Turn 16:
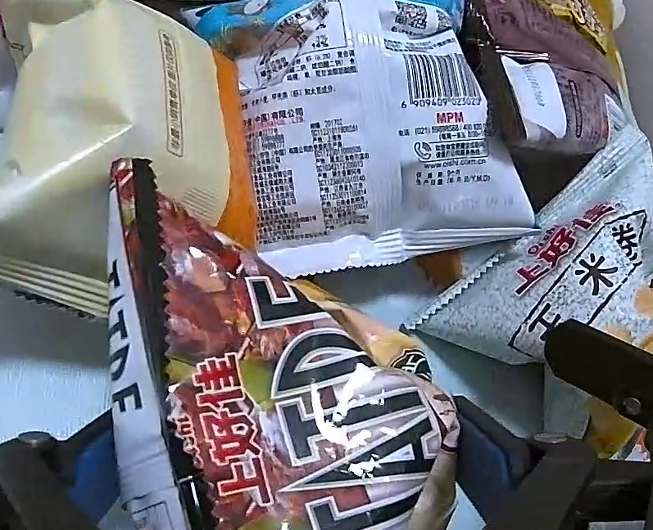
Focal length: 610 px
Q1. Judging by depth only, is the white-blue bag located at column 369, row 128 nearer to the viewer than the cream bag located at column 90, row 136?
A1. nope

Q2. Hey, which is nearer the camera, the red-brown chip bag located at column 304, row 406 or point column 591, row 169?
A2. red-brown chip bag located at column 304, row 406

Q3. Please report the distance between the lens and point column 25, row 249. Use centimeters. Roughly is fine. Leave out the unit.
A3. 13

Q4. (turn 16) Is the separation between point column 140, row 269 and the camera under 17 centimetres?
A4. yep

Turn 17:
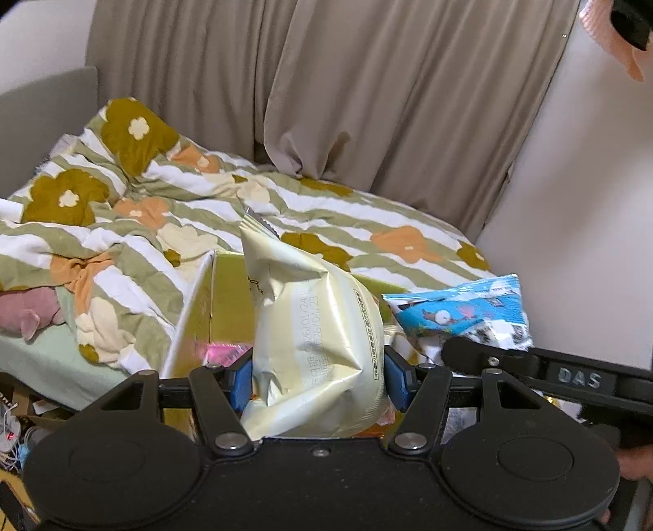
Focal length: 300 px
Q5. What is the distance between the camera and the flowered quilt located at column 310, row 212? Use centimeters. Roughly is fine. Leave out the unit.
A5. 106

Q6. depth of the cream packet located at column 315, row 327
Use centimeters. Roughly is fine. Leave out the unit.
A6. 12

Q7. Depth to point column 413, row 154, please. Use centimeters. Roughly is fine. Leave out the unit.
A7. 132

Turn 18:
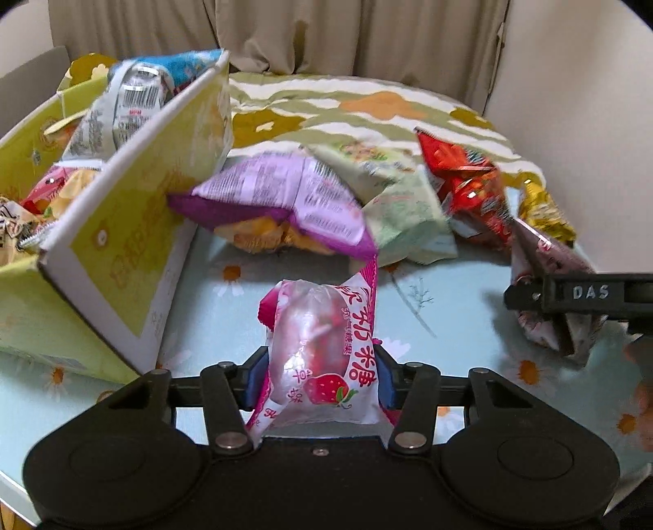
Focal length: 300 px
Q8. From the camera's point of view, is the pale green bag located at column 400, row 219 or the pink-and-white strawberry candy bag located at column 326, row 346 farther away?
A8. pale green bag

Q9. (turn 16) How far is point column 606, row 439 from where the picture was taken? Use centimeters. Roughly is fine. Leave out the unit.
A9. 19

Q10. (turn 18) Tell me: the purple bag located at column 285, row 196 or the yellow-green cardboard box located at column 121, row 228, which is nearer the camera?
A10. yellow-green cardboard box

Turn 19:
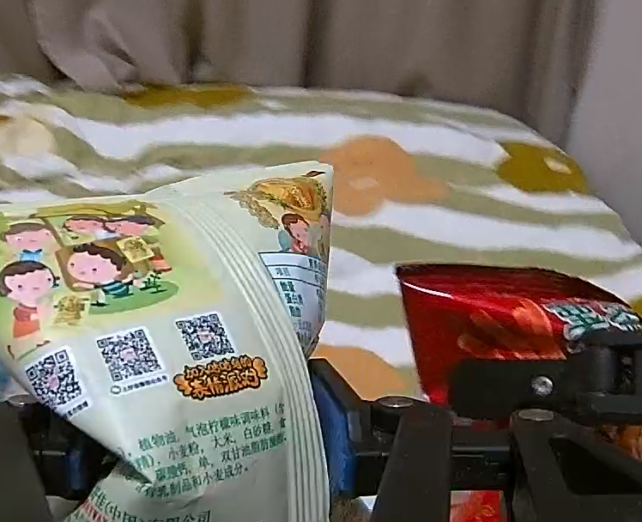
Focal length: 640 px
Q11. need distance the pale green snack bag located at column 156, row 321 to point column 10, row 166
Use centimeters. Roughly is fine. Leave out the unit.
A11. 99

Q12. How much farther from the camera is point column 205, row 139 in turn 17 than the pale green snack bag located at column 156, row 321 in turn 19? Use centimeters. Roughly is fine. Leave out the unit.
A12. 113

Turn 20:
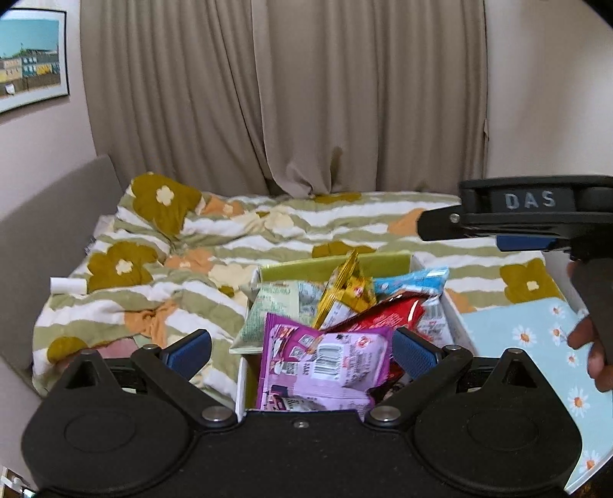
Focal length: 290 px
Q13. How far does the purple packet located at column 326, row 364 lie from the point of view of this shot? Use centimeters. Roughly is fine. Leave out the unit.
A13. 20

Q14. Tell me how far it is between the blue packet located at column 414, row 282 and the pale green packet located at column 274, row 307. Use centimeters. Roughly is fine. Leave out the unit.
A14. 18

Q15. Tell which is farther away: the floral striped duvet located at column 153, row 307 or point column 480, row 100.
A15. point column 480, row 100

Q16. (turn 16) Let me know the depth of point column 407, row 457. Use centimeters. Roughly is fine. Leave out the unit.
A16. 11

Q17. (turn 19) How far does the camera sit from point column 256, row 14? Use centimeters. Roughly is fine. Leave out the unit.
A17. 129

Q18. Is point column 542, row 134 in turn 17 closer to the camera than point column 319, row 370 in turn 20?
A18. nope

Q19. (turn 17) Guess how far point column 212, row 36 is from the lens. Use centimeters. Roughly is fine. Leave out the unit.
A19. 89

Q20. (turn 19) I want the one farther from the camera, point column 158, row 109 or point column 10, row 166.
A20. point column 158, row 109

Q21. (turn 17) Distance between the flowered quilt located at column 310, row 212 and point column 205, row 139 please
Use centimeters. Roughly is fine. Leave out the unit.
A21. 69

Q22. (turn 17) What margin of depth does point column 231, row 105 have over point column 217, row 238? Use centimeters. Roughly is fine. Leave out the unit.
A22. 36

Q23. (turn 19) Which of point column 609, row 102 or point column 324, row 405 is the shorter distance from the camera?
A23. point column 324, row 405

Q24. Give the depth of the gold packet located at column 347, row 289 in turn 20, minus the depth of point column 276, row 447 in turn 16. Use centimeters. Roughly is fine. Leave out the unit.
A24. 18

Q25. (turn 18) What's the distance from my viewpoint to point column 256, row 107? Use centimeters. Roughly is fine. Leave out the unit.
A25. 83

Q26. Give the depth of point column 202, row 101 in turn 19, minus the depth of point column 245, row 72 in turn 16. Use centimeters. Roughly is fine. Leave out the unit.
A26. 99

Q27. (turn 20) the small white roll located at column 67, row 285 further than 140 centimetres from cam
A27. nope

